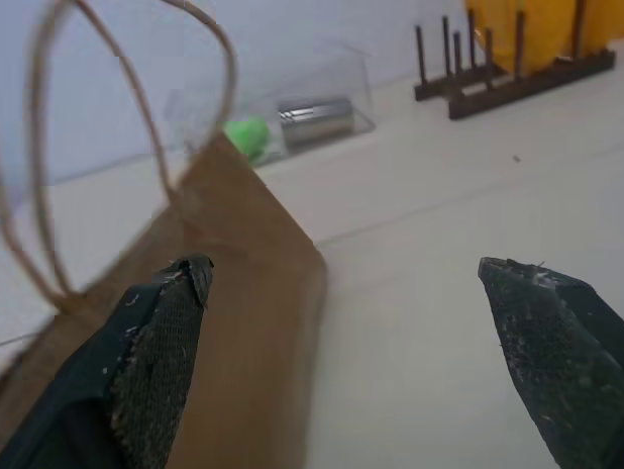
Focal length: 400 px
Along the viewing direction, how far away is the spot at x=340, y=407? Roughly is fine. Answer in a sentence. The depth at the spot at x=340, y=407 is 21 cm.
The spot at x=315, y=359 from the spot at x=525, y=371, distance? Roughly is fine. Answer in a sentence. The spot at x=315, y=359 and the spot at x=525, y=371 sit about 17 cm from each other.
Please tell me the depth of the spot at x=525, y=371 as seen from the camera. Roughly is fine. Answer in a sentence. The z-distance from the camera to the spot at x=525, y=371 is 8 cm.
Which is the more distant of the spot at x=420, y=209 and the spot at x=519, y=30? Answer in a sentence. Of the spot at x=420, y=209 and the spot at x=519, y=30, the one with the larger depth is the spot at x=519, y=30.
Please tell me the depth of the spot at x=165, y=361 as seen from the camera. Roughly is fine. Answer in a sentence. The depth of the spot at x=165, y=361 is 7 cm.
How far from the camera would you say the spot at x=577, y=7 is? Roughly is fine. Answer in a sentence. The estimated depth of the spot at x=577, y=7 from the camera is 44 cm.
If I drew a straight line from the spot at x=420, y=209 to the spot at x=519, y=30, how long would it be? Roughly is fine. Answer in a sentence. The spot at x=420, y=209 and the spot at x=519, y=30 are 26 cm apart.
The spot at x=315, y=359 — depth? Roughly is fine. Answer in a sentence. The distance from the camera to the spot at x=315, y=359 comes out to 24 cm.
